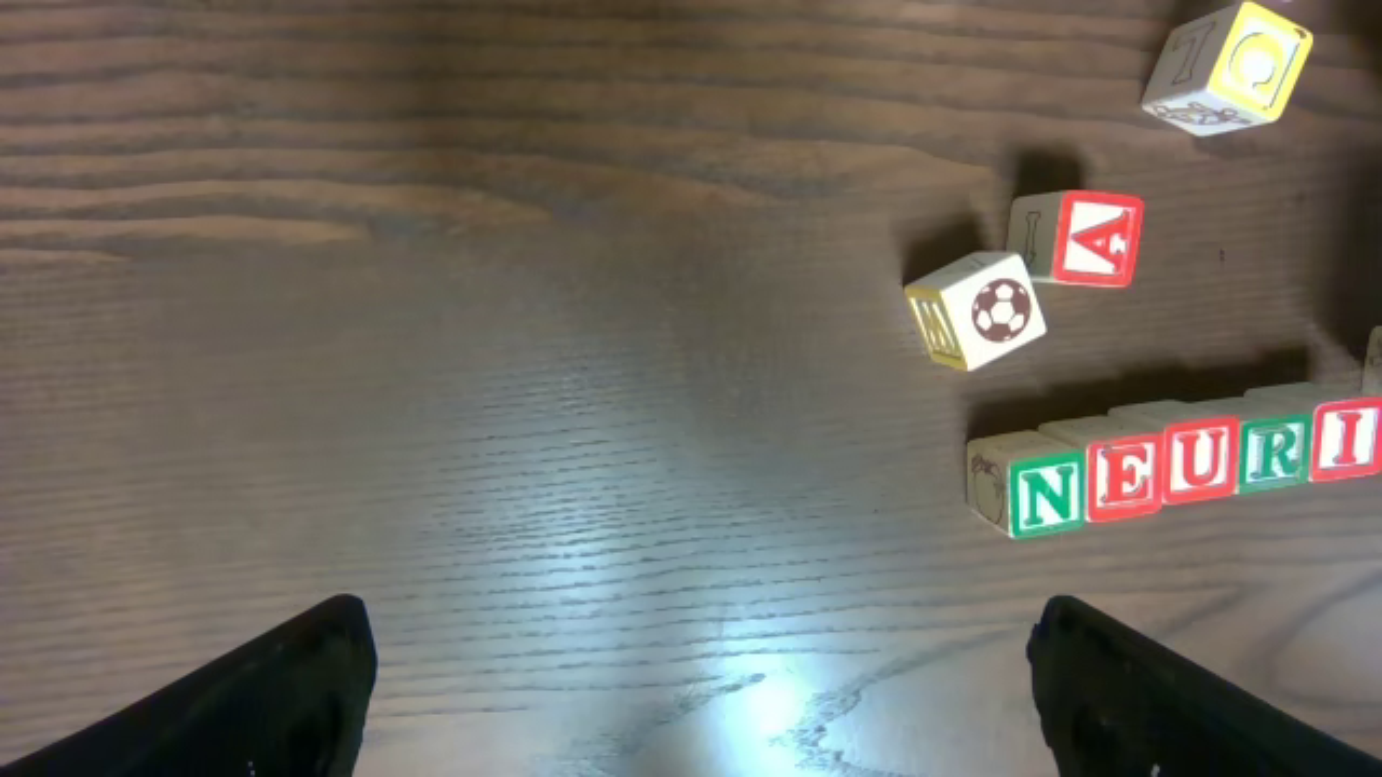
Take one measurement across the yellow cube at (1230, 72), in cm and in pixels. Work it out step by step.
Actual span ≈ 4.4 cm
Endpoints: (1166, 40), (1288, 101)
Apparent span = sqrt((1288 - 1166)^2 + (101 - 40)^2) = 136 px
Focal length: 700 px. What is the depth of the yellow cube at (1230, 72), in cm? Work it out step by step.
Distance = focal length * actual span / apparent span = 700 * 4.4 / 136 = 22.6 cm
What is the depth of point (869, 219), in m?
0.252
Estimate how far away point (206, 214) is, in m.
0.225
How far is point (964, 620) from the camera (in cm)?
28.4
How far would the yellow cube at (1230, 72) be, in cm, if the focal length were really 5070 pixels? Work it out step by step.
Distance = focal length * actual span / apparent span = 5070 * 4.4 / 136 = 164.0 cm
